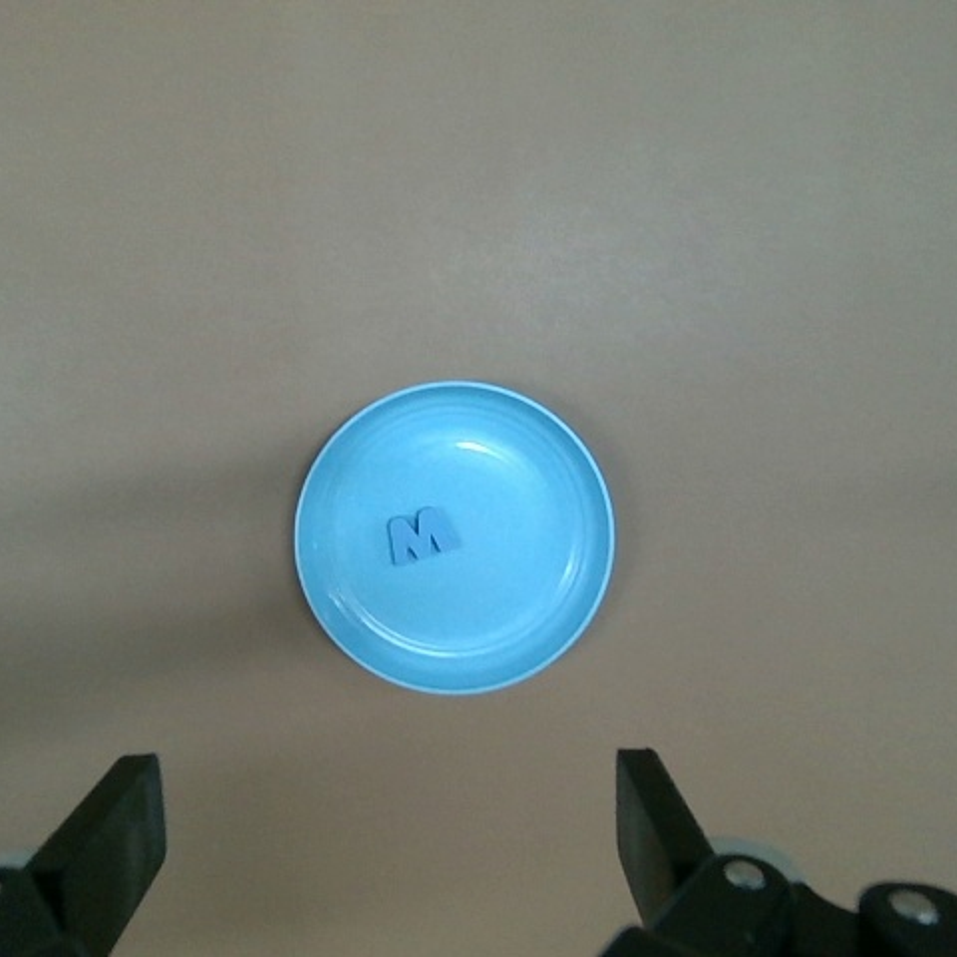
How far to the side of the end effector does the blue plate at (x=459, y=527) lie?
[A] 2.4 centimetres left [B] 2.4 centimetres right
B
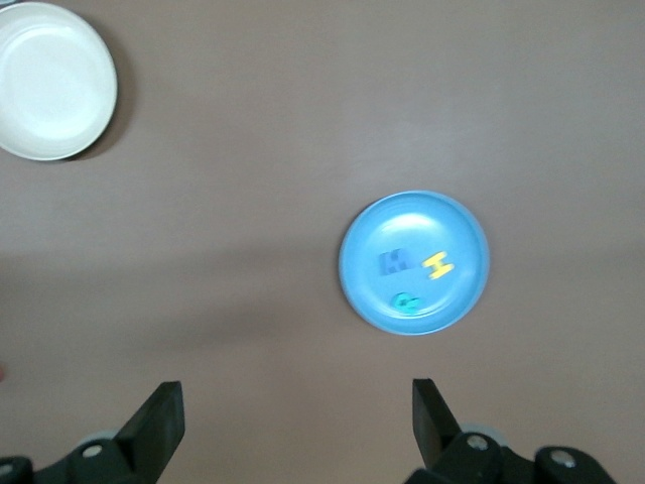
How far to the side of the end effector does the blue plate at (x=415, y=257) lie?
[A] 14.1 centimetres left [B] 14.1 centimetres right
B
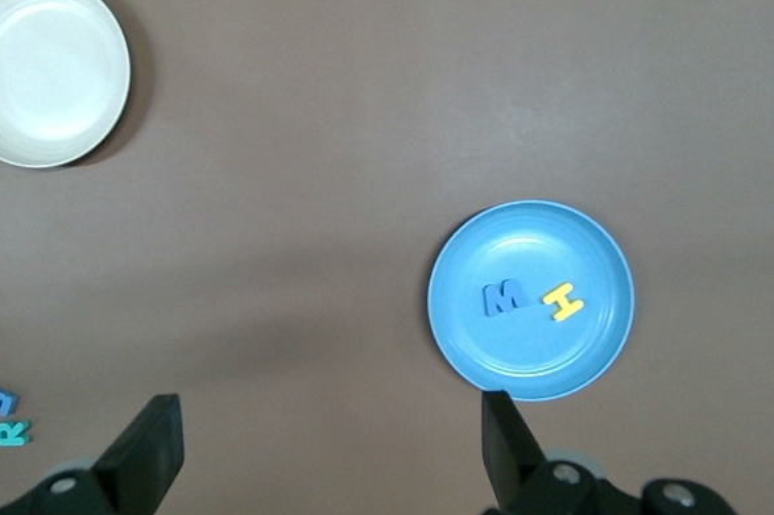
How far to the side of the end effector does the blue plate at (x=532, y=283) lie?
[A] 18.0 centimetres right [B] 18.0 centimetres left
A
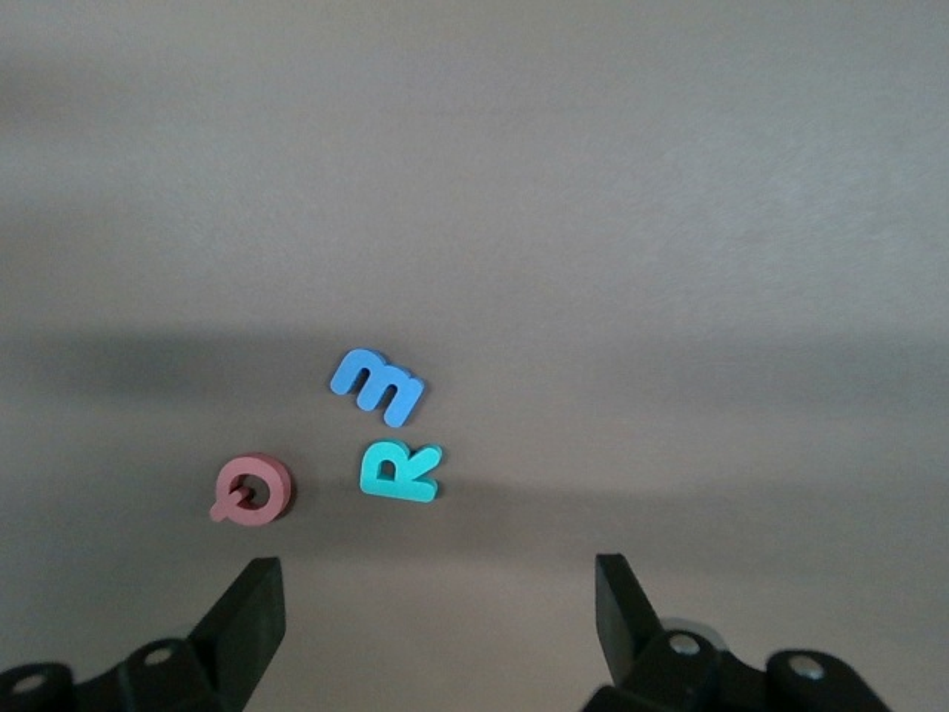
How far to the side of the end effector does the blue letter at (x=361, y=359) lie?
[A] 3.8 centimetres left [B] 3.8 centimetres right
A
